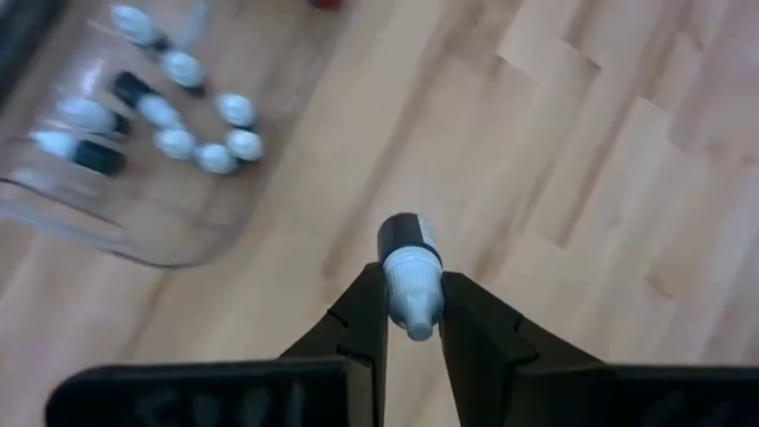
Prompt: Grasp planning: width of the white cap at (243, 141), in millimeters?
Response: around 22 millimeters

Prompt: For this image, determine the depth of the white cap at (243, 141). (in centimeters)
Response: around 23.2 centimeters

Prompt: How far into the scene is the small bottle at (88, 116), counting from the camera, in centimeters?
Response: around 21.8 centimeters

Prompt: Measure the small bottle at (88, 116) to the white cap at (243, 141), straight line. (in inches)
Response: around 3.4 inches

